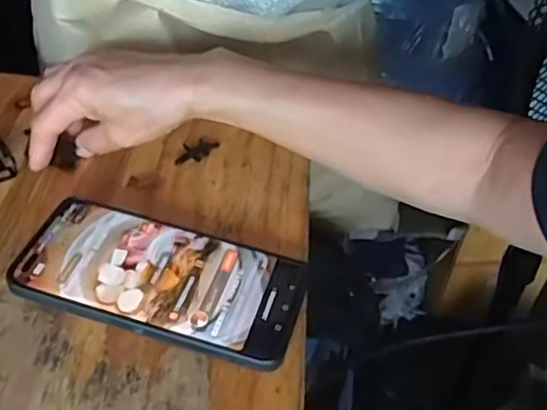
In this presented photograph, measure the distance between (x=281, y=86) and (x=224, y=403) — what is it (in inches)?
7.54

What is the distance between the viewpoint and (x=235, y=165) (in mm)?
482

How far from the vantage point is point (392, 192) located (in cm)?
42.7

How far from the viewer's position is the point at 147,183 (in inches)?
18.19

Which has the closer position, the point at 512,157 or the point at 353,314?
the point at 512,157

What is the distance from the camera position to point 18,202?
0.434 m

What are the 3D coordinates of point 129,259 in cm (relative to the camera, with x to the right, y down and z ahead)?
(-8.6, 3.2, 38.8)

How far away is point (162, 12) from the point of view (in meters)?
0.479

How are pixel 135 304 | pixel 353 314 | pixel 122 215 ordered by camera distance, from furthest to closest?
pixel 353 314
pixel 122 215
pixel 135 304

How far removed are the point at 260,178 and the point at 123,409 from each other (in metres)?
0.196

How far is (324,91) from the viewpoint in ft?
1.319

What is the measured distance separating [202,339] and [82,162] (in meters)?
0.180

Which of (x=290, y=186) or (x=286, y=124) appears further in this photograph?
(x=290, y=186)

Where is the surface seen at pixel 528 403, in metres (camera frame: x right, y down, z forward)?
(0.405, 0.315, 1.017)

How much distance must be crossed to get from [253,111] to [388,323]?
927 mm

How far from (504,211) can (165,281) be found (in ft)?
0.688

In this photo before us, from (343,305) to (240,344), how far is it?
24.9 cm

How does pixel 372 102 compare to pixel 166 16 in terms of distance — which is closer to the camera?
pixel 372 102

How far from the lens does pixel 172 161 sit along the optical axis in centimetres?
48.4

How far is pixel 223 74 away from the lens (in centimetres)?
40.7

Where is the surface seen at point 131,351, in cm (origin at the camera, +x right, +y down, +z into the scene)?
(-7.8, 8.1, 35.9)

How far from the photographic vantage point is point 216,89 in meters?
0.407

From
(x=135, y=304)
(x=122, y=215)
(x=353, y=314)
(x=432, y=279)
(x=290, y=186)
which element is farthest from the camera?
(x=432, y=279)
